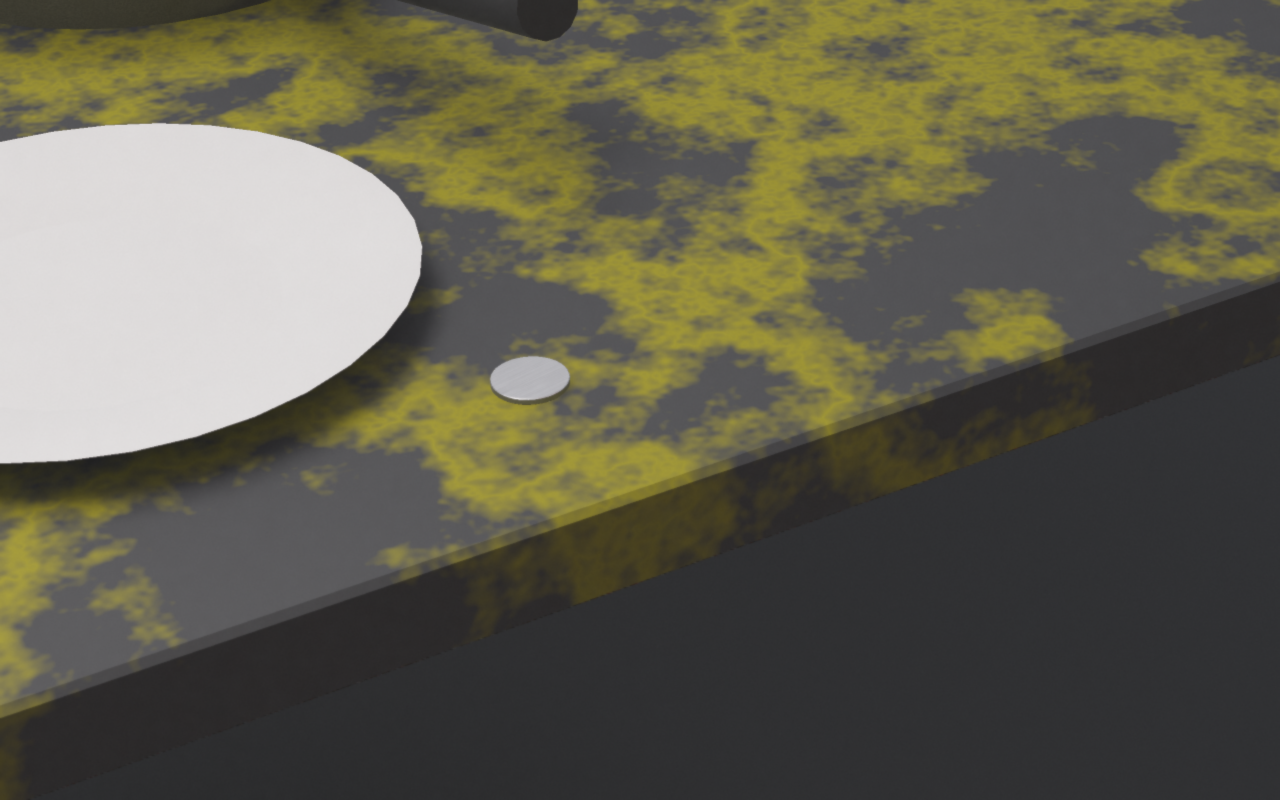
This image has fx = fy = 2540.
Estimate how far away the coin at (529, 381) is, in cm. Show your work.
Real span ≈ 2.2 cm
Endpoints: (490, 381), (569, 381)
Span in pixels = 569 - 490 = 79 px
Distance from the camera = focal length * real span / span in pixels = 2540 * 2.2 / 79 = 70.7 cm
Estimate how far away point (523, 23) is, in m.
0.749
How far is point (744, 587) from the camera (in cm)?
208.6
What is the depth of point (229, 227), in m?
0.768
